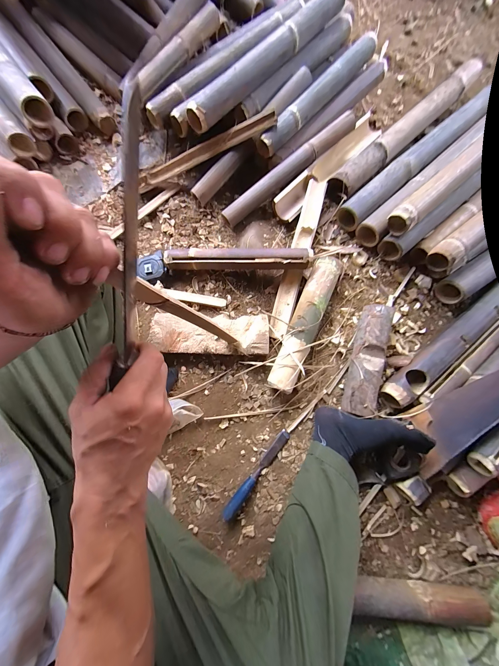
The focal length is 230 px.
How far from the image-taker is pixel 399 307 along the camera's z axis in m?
0.635

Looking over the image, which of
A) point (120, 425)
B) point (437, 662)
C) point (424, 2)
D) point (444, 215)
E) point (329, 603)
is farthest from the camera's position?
point (424, 2)

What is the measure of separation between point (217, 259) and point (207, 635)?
2.153 feet

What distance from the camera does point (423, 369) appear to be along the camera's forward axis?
54.7cm

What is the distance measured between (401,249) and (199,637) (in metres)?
0.824

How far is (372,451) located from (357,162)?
0.779 meters

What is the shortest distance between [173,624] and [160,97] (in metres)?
1.065

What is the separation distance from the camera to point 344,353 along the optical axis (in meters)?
0.596

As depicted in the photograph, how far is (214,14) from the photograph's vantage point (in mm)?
698

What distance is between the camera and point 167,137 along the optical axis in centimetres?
75.0

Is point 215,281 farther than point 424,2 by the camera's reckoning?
No

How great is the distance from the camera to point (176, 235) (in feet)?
2.236

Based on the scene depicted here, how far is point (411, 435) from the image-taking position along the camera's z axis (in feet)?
1.508

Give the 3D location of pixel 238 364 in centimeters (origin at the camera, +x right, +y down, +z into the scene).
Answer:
(-3.0, 8.1, 60.4)

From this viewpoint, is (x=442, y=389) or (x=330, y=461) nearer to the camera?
(x=330, y=461)

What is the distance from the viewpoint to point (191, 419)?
56.9 centimetres

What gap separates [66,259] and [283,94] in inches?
32.68

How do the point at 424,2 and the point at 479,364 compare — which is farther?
the point at 424,2

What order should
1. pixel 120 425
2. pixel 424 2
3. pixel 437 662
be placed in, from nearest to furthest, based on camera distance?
1. pixel 120 425
2. pixel 437 662
3. pixel 424 2

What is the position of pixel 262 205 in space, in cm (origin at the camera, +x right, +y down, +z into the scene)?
(4.0, -38.7, 70.4)

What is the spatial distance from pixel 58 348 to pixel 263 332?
39.4cm

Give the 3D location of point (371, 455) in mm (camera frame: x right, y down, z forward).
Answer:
(294, 294, 557)

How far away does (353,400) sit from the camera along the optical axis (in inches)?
21.19
